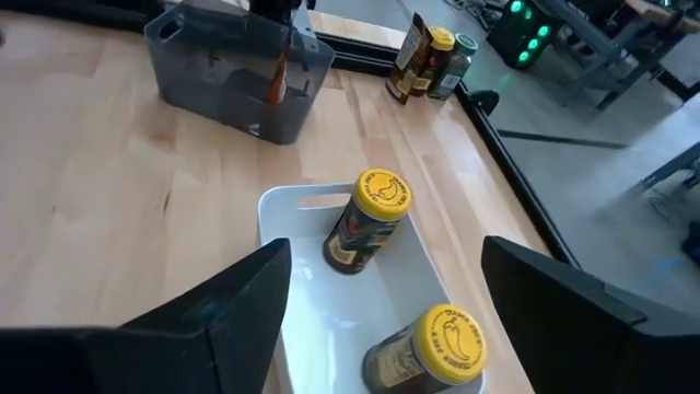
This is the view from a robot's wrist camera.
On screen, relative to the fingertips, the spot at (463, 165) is higher.
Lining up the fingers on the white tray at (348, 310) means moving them 1.1 cm to the left and 16.7 cm down.
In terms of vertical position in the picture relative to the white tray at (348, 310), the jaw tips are further up.
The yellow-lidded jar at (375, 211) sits 17.7 cm from the gripper's fingertips.
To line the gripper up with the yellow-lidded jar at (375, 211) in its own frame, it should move 1.1 cm to the right and 5.8 cm down.
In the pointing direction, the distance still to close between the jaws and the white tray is 18.2 cm.
